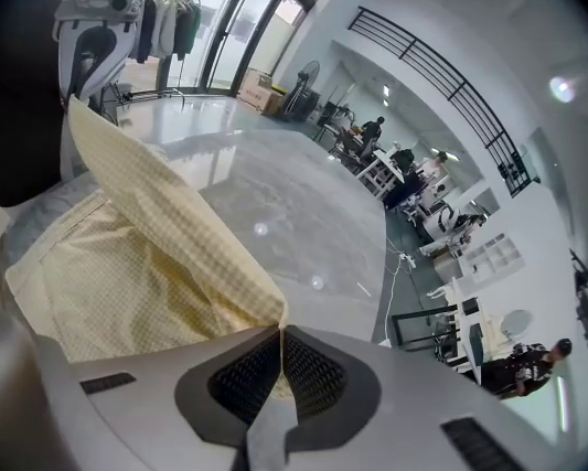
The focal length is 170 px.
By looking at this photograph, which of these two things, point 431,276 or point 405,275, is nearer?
point 405,275

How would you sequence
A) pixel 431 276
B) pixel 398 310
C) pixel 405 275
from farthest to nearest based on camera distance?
pixel 431 276, pixel 405 275, pixel 398 310

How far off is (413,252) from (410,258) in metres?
0.454

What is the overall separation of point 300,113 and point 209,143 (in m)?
4.188

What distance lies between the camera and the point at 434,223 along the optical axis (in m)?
3.372

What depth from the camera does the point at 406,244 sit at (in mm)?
2920

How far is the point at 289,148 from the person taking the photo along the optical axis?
2.055 ft

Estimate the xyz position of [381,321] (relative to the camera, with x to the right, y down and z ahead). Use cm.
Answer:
(85.6, 82.2, 140.4)

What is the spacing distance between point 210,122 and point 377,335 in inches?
124.77

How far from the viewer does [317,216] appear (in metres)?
0.446

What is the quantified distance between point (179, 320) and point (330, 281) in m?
0.281

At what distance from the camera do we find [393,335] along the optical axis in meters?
1.371

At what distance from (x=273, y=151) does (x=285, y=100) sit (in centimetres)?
382.0

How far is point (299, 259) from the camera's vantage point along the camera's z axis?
13.00 inches

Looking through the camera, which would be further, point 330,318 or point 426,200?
point 426,200

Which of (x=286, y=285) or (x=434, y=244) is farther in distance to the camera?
(x=434, y=244)

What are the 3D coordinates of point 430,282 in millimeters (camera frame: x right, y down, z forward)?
(2670, 883, 2669)

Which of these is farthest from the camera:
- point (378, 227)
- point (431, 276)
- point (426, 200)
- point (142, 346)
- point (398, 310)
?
point (426, 200)

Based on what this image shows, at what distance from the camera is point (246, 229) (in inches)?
12.05

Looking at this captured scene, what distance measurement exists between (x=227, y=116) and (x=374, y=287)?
300.2 cm

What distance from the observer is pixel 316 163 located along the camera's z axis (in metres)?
0.664

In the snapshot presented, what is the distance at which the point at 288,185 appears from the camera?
1.516 ft

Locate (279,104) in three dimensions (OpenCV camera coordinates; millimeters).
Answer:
(-258, -2684, 2911)
